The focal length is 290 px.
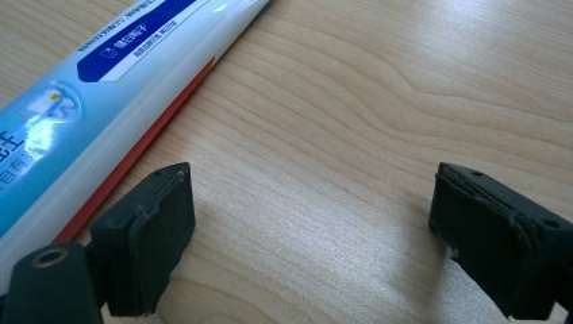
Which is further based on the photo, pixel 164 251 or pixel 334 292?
pixel 334 292

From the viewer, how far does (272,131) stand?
0.122m

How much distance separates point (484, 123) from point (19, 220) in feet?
0.533

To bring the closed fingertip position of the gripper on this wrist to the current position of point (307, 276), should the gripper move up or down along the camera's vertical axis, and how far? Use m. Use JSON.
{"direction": "down", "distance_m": 0.031}

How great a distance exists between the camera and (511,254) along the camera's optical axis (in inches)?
2.40

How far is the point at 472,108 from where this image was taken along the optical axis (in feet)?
0.414

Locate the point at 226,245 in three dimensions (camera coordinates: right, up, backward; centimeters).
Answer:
(-2.0, -2.9, -10.1)

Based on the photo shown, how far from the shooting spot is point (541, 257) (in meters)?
0.057

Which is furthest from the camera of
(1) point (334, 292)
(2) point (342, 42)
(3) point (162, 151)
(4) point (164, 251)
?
(2) point (342, 42)

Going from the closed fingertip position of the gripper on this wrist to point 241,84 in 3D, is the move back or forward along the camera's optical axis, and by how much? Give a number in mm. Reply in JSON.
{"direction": "forward", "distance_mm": 22}

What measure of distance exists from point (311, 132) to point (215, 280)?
66 millimetres

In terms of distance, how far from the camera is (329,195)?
0.109m

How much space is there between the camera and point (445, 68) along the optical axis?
0.137 metres

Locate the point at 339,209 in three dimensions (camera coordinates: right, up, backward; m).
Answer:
(0.019, -0.017, -0.106)

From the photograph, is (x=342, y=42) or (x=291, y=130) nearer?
(x=291, y=130)

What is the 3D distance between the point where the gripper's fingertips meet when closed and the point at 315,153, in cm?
1.1

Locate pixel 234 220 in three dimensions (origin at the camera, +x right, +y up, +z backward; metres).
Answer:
(-0.018, -0.021, -0.105)

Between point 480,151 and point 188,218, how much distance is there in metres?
0.112

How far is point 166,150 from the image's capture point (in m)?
0.118

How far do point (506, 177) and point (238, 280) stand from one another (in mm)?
106

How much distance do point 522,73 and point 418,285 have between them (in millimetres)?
113

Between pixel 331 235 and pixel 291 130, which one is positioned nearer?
pixel 331 235

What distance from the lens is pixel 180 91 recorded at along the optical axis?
0.117 metres

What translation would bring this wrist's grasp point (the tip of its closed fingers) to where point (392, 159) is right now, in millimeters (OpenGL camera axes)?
(33, 7, -3)

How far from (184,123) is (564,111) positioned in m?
0.162

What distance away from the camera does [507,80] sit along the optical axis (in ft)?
0.438

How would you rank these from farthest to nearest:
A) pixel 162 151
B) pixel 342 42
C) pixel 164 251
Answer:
pixel 342 42, pixel 162 151, pixel 164 251
